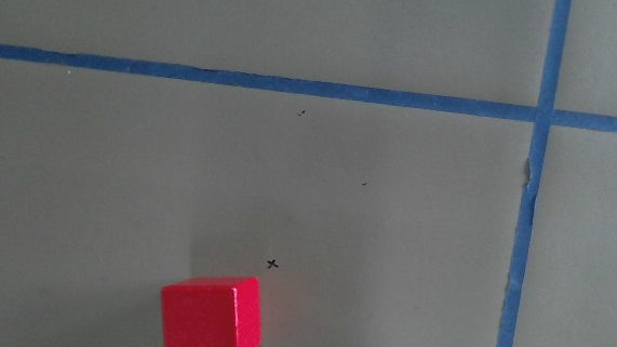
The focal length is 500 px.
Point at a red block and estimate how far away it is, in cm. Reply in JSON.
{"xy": [210, 311], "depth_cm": 30.4}
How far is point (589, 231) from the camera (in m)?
0.330
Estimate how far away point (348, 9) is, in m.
0.337
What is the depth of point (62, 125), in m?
0.362
